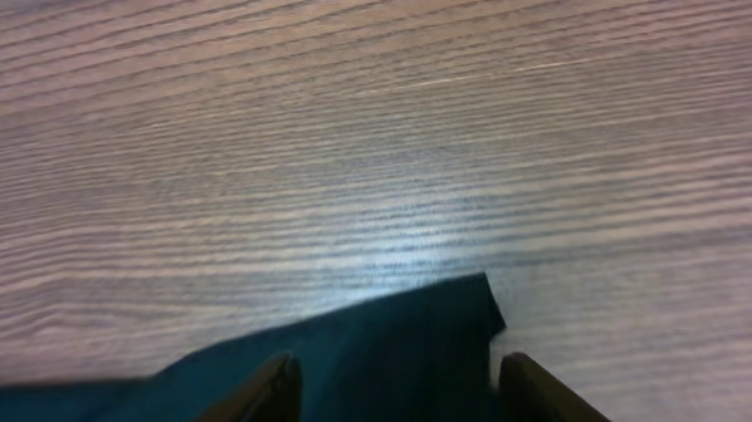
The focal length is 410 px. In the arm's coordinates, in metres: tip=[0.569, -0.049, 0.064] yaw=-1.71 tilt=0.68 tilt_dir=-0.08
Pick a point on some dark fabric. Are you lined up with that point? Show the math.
Dark fabric: at (392, 353)
Spot straight below the gripper: (407, 354)
Error right in the picture ≈ -0.006 m
Error up in the picture ≈ 0.000 m
Picture right, in the arm's axes = (cos(yaw), sin(yaw)) = (cos(-1.71), sin(-1.71)) = (-0.139, -0.990)
Picture up, in the arm's axes = (-sin(yaw), cos(yaw)) = (0.990, -0.139)
Move = error right · picture right + error up · picture up = -0.006 · (-0.139, -0.990) + 0.000 · (0.990, -0.139) = (0.001, 0.006) m
Goal = tip + move = (0.569, -0.049) + (0.001, 0.006) = (0.570, -0.043) m
Distance to move = √(0.001² + 0.006²) = 0.006 m
Lined up (within 0.02 m)? 0.006 < 0.02, so yes
